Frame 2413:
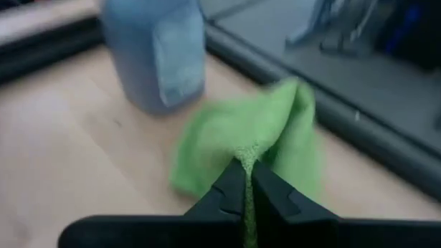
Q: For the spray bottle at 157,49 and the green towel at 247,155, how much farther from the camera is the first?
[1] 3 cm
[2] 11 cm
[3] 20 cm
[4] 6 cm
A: [2] 11 cm
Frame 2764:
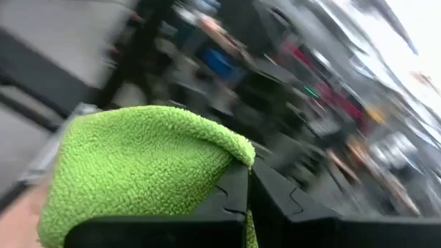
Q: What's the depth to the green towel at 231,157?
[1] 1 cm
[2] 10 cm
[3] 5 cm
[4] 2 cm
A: [2] 10 cm
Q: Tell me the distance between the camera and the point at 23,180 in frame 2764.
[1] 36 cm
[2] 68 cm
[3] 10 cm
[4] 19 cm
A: [1] 36 cm
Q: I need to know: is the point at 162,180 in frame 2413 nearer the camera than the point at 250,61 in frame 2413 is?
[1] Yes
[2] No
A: [1] Yes
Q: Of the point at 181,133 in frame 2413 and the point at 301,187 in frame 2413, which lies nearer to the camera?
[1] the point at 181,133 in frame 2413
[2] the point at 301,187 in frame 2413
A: [2] the point at 301,187 in frame 2413
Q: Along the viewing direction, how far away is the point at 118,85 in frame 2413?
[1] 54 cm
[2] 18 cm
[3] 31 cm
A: [3] 31 cm
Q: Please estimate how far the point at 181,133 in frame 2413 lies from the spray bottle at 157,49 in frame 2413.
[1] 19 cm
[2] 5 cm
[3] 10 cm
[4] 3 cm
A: [3] 10 cm
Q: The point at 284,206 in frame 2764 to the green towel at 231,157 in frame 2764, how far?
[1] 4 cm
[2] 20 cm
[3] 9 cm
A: [1] 4 cm
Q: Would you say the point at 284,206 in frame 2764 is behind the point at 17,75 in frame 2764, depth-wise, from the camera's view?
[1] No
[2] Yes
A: [1] No
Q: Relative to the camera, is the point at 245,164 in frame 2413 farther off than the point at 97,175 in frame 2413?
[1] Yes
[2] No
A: [2] No
